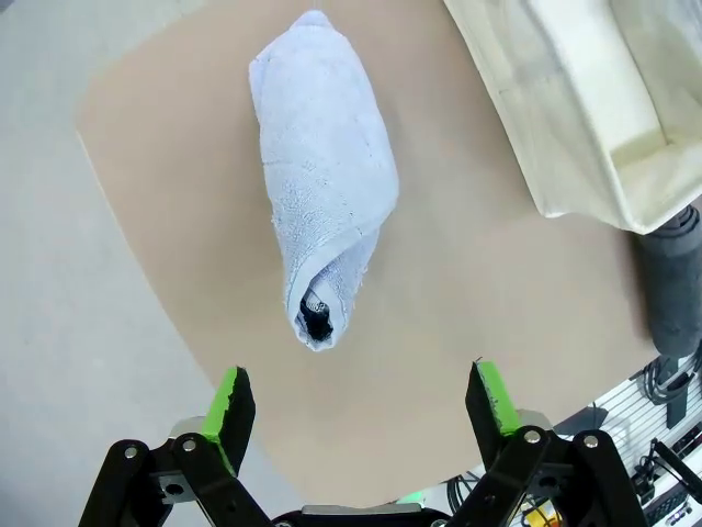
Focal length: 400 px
- Estimate depth: the lavender-blue wedge towel near 325,186.
- 20.7 cm
- farther from camera: the spot at 225,187 or the spot at 276,369?
- the spot at 276,369
- What's the distance from my viewpoint to the spot at 87,327?
- 126.5 cm
- How far is the spot at 225,187 away from the lavender-blue wedge towel near 325,186?
- 16.6 cm
- how far is it the spot at 567,237 to the spot at 556,115
- 16.6 cm
- Based on this photo, what's the distance between the spot at 276,369 and the spot at 394,284?
- 14.6 cm
